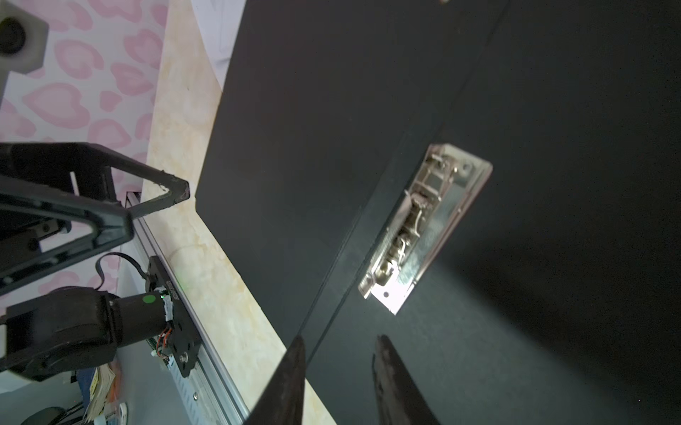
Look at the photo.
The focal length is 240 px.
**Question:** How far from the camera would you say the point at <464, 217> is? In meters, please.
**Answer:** Somewhere near 0.126 m.

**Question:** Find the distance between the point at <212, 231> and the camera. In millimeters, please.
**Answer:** 298 mm, roughly.

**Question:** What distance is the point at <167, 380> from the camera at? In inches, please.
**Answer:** Approximately 15.3 in.

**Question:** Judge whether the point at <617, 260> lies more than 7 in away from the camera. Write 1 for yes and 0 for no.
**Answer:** 0

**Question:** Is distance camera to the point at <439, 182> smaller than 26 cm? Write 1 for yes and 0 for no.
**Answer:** 1

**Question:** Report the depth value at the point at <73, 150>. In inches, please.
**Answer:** The point at <73, 150> sits about 7.0 in away.

